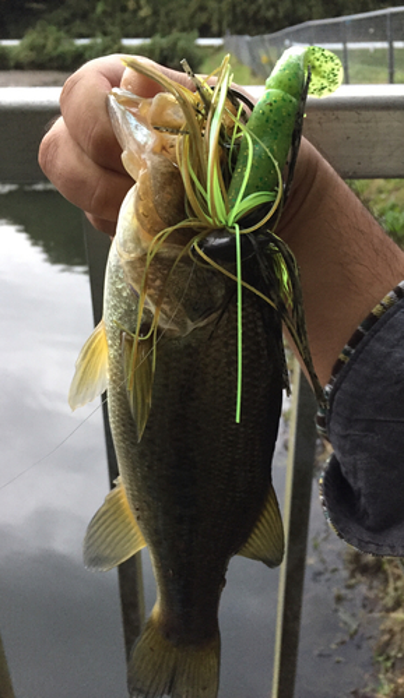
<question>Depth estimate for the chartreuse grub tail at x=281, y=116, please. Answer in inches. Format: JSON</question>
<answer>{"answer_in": 13.1}</answer>
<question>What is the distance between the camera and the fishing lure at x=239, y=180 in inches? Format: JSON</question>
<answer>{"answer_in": 13.4}</answer>
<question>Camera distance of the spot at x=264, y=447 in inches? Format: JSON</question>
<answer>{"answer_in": 16.7}</answer>
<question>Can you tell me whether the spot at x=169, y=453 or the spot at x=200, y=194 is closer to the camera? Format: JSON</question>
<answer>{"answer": "spot at x=200, y=194"}</answer>
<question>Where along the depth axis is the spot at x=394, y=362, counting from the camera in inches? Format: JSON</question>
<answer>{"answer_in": 17.1}</answer>
